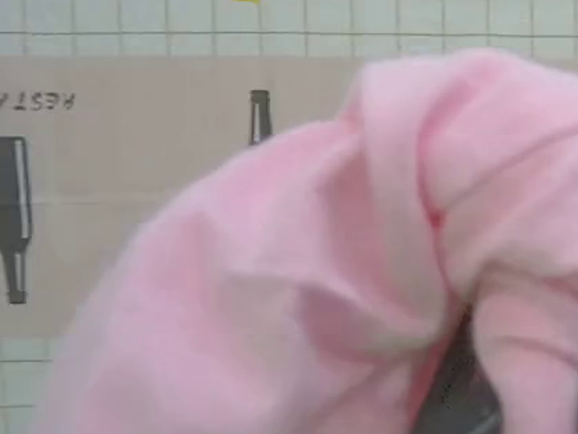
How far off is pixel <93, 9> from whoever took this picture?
around 33.4 in

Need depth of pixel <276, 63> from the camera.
around 31.7 in

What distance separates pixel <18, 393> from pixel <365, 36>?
around 22.1 in

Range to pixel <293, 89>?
around 31.5 in

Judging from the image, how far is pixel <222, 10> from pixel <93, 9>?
around 5.4 in

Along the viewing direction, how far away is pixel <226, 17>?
around 32.1 in

